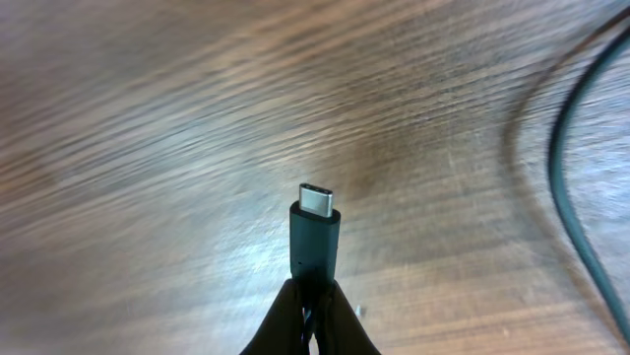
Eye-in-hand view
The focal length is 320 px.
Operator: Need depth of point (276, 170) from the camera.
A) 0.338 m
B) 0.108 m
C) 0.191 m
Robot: B
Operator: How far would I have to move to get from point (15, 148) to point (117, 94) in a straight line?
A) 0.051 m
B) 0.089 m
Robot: A
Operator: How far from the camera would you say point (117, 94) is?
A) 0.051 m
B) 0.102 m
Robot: B
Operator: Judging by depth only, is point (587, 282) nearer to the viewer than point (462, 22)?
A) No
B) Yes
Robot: A
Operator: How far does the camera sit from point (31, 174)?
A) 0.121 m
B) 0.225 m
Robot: A
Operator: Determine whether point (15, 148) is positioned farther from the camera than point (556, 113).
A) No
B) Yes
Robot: B
